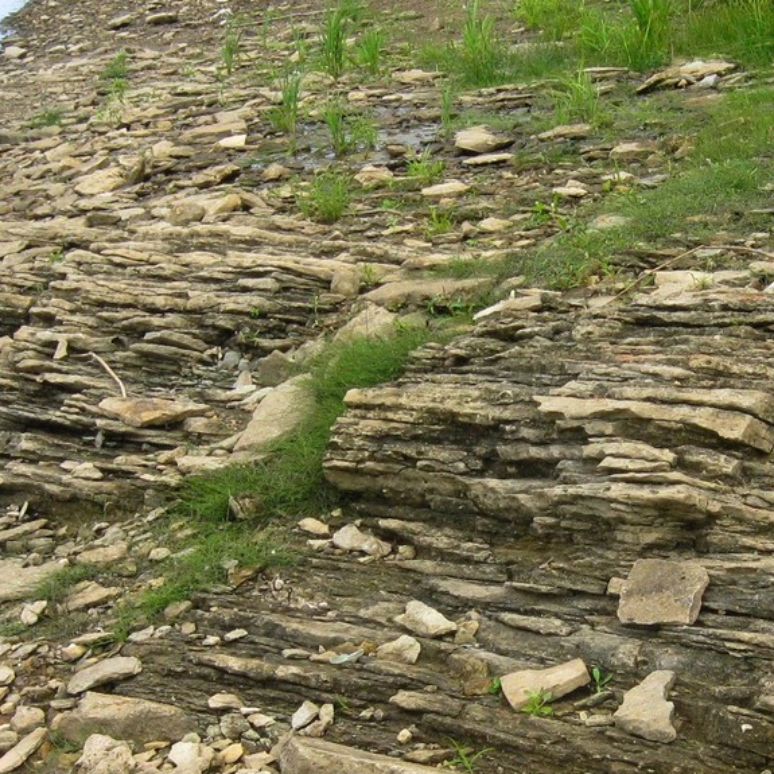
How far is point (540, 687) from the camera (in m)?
3.32
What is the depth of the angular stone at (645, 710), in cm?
317.6
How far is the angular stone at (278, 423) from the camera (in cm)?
462.9
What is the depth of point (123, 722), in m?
3.61
